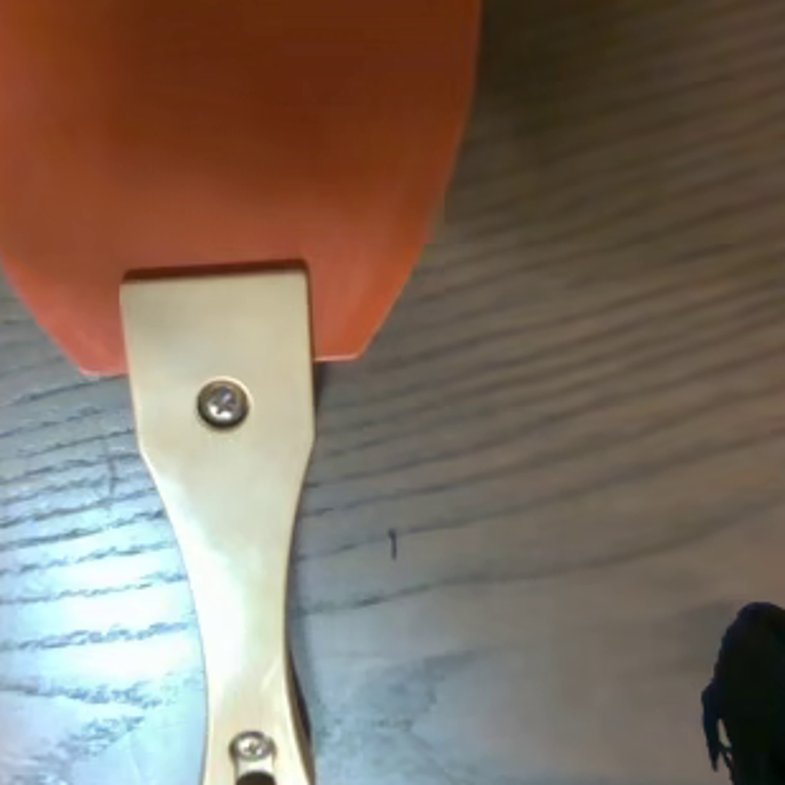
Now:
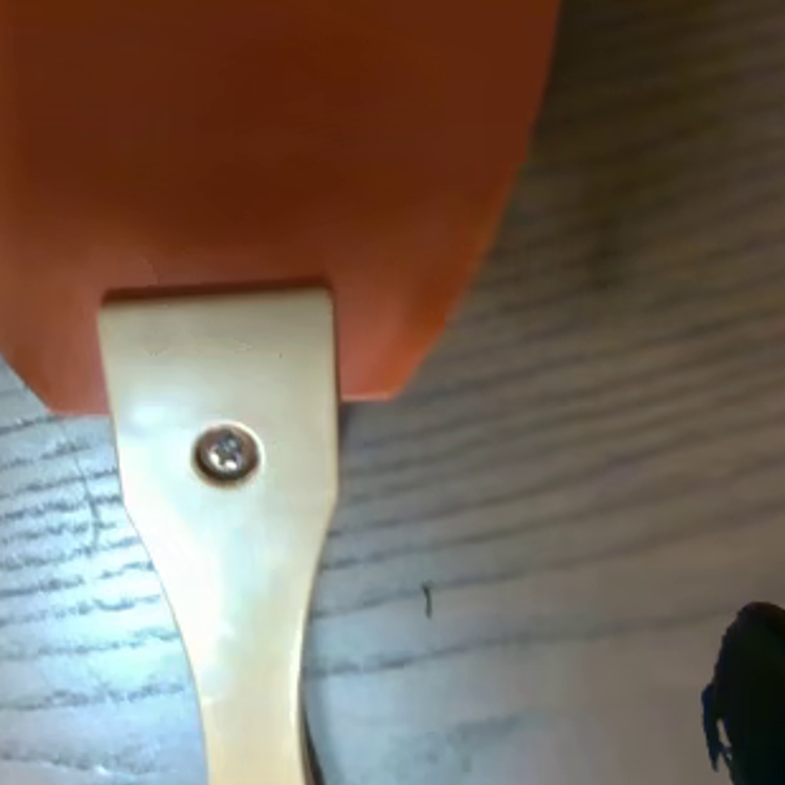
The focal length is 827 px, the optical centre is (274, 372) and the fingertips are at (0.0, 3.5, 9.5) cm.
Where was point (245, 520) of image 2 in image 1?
[238, 462]
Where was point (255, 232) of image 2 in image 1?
[245, 222]
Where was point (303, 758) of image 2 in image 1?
[289, 686]
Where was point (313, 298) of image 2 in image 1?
[291, 275]
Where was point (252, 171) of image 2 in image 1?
[243, 174]
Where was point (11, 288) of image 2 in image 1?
[53, 268]
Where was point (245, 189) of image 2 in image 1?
[237, 188]
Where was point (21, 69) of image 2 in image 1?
[65, 96]
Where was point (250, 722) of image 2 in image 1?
[243, 644]
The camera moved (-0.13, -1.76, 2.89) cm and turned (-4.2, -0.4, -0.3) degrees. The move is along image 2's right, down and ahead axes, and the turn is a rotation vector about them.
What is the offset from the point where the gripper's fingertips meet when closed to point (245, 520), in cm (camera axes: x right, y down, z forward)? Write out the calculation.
Match in image 1: (238, 462)
Lens distortion: small
With the camera's turn undone = (238, 462) rotated by (4.2, 0.4, 0.3) degrees = (244, 401)
Disparity in y = 401 - 520 = -119 px
Pixels from centre = 401 - 372 = 29 px
Depth = (focal length · move down - pixels from centre · move ahead) / disparity = (827 · (-1.76) - 29 · 2.89) / (-119) = (-1455.52 - 83.81) / (-119) = -1539.33 / (-119) = 12.9 cm
Right of the camera = (x - centre x) · depth / focal length = (245 - 274) · 12.9 / 827 = -0.5 cm
Down from the camera = (y - centre y) · depth / focal length = (520 - 372) · 12.9 / 827 = 2.3 cm
Offset = (right, down, depth) - fingertips = (-0.5, 2.3, 12.9) - (0.0, 3.5, 9.5) = (-0.5, -1.2, 3.4) cm
Between the fingers? no
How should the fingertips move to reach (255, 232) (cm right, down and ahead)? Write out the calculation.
Match in image 1: (245, 222)
Lens distortion: small
With the camera's turn undone = (245, 222) rotated by (4.2, 0.4, 0.3) degrees = (251, 158)
Disparity in y = 158 - 232 = -74 px
Pixels from centre = 158 - 372 = -214 px
Depth = (focal length · move down - pixels from centre · move ahead) / disparity = (827 · (-1.76) - (-214) · 2.89) / (-74) = (-1455.52 - (-618.46)) / (-74) = -837.06 / (-74) = 11.3 cm
Right of the camera = (x - centre x) · depth / focal length = (255 - 274) · 11.3 / 827 = -0.3 cm
Down from the camera = (y - centre y) · depth / focal length = (232 - 372) · 11.3 / 827 = -1.9 cm
Offset = (right, down, depth) - fingertips = (-0.3, -1.9, 11.3) - (0.0, 3.5, 9.5) = (-0.3, -5.4, 1.8) cm
Between the fingers? no
